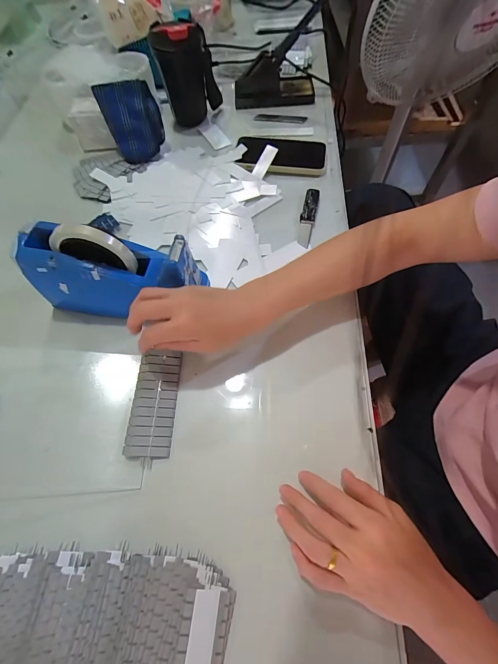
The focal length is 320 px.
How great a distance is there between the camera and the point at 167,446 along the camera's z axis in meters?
0.349

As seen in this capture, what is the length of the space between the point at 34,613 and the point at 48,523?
0.070 meters

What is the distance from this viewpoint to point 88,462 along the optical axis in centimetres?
35.1

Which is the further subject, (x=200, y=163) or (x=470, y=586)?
(x=200, y=163)

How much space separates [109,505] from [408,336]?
53.6cm

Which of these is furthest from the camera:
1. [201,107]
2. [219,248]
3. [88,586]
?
[201,107]

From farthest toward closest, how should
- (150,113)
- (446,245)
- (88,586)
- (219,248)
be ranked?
(150,113) > (219,248) > (446,245) > (88,586)

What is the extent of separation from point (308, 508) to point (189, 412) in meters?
0.162

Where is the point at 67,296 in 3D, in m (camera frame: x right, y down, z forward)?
(-0.237, -0.046, 0.412)

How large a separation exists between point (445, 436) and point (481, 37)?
2.492 ft

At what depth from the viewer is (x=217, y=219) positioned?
50.1 centimetres

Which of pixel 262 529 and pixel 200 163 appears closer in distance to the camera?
pixel 262 529

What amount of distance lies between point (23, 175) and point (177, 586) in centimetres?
69.6

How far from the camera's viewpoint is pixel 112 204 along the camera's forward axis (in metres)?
0.529

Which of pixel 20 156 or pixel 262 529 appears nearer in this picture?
pixel 262 529

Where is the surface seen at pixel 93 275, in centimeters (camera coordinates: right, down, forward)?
(-18.0, -6.6, 36.5)

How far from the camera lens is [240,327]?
1.095ft

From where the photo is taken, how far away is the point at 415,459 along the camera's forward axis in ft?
1.486

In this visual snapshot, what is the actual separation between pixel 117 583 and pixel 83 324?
30.1cm

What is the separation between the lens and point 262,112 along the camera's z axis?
0.639 m

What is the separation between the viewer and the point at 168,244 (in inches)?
19.13

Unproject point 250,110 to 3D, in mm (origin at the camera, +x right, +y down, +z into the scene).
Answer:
(2, -458, 651)

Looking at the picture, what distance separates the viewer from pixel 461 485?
1.218 feet
